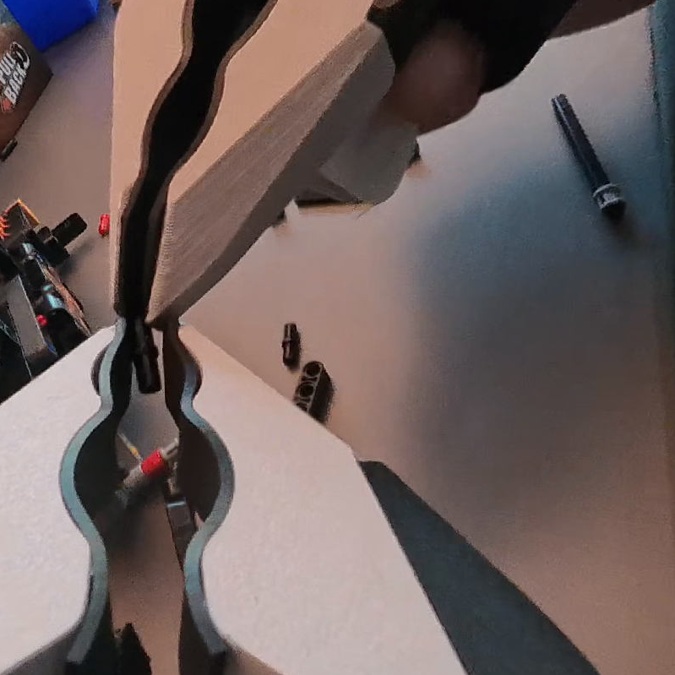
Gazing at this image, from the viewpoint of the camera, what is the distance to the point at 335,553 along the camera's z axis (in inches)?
3.20

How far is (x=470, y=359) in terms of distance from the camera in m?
0.23

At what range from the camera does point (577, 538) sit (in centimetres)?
18.7

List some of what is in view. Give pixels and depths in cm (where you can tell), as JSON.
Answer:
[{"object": "grey table", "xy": [481, 381], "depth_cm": 22.1}, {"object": "small black pin", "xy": [145, 363]}]

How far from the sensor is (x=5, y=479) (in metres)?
0.08

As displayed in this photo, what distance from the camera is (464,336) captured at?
232 millimetres

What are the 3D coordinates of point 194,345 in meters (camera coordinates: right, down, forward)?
(-0.026, 0.002, 0.120)

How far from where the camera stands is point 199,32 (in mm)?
139

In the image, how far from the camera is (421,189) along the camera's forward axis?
0.28m

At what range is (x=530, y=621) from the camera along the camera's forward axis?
78 millimetres
